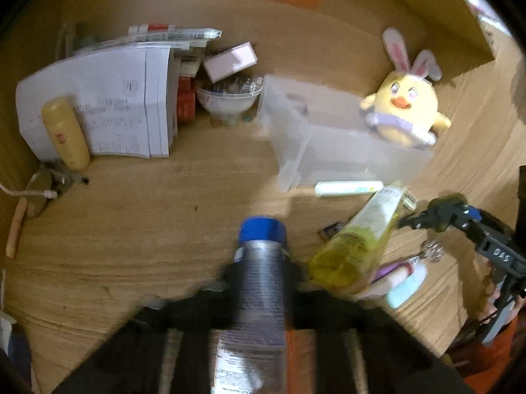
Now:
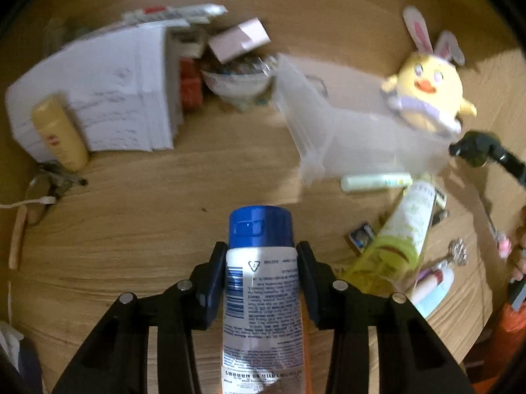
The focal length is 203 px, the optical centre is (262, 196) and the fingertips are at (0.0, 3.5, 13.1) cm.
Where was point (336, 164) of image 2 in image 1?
[312, 173]
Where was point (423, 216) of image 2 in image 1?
[387, 214]
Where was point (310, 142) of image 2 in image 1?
[289, 154]
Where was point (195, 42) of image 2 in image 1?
[193, 62]
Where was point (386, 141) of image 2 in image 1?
[360, 153]
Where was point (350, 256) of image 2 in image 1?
[321, 249]
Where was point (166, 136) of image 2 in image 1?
[164, 144]
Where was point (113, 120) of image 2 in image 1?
[117, 126]
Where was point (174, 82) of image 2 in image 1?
[173, 97]
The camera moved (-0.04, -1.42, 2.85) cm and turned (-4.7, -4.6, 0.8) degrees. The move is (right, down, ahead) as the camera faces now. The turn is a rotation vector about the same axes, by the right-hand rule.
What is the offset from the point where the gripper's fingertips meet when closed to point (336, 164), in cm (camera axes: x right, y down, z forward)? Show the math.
Same point in image 1: (312, 173)
Lens distortion: too large to triangulate
Depth ≈ 17.0 cm
Right of the camera ≈ 6.6 cm
Down from the camera ≈ -2.8 cm
From the fingertips = (right, down, depth) - fingertips = (6.6, -2.8, 17.0) - (0.0, 3.5, 13.1) = (6.6, -6.3, 3.9) cm
Between the fingers? no
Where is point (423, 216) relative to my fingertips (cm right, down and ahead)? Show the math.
Same point in image 1: (387, 214)
Lens distortion: too large to triangulate
Depth ≈ 13.0 cm
Right of the camera ≈ 13.5 cm
Down from the camera ≈ 1.7 cm
From the fingertips = (right, down, depth) - fingertips = (13.5, 1.7, 13.0) - (0.0, 3.5, 13.1) = (13.5, -1.8, -0.1) cm
Between the fingers? no
